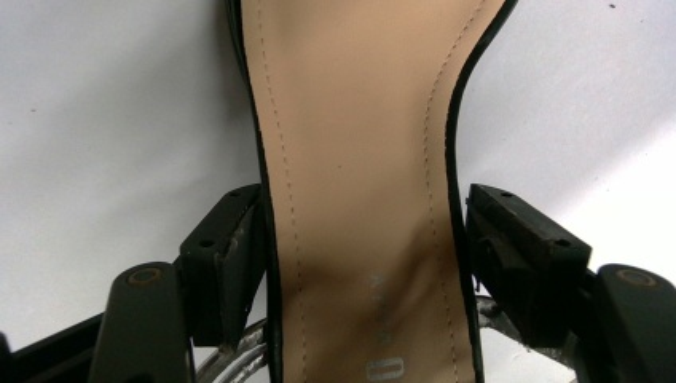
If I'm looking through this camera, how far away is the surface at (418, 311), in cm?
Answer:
8.7 cm
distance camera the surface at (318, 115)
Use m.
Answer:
0.088 m
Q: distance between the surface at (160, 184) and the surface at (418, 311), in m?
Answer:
0.086 m
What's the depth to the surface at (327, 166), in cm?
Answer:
8.8 cm
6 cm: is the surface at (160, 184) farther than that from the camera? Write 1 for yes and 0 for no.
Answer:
1
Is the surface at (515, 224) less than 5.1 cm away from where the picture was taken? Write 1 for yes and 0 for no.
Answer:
0
